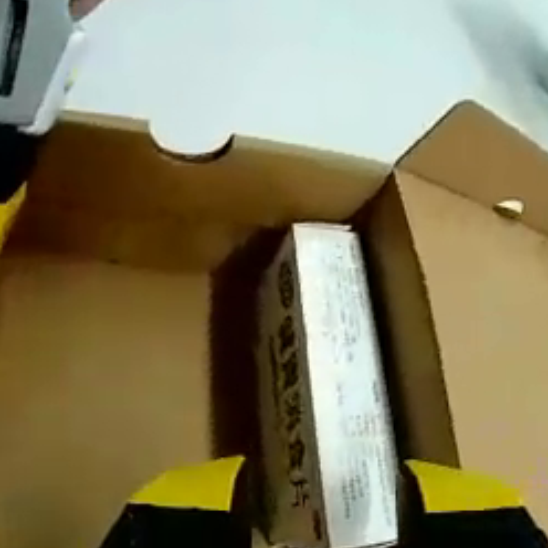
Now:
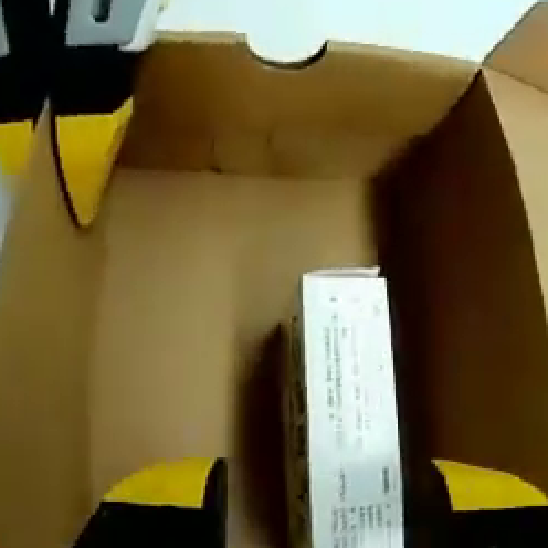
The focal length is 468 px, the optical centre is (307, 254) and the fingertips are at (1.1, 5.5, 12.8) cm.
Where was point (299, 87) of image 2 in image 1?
[203, 179]
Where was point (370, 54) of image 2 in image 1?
[277, 150]
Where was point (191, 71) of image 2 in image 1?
[92, 157]
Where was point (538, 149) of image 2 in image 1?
[447, 251]
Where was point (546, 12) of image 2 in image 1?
[464, 114]
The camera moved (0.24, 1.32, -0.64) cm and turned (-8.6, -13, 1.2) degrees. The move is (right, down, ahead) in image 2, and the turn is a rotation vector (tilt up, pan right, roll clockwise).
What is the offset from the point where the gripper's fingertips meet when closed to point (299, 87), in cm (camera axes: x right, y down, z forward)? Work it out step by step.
Match in image 1: (203, 179)
Lens distortion: too large to triangulate
Depth ≈ 16.7 cm
Right of the camera ≈ -0.3 cm
Down from the camera ≈ -6.3 cm
From the fingertips = (right, down, depth) − fingertips = (-0.3, -6.3, 16.7) − (1.1, 5.5, 12.8) = (-1.4, -11.8, 3.9) cm
If I closed now, would that point be between the fingertips? no
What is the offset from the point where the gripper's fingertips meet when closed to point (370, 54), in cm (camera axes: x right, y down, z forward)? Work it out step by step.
Match in image 1: (277, 150)
Lens distortion: too large to triangulate
Depth ≈ 15.4 cm
Right of the camera ≈ 2.2 cm
Down from the camera ≈ -7.1 cm
From the fingertips = (right, down, depth) − fingertips = (2.2, -7.1, 15.4) − (1.1, 5.5, 12.8) = (1.1, -12.6, 2.6) cm
If I closed now, would that point be between the fingertips? no
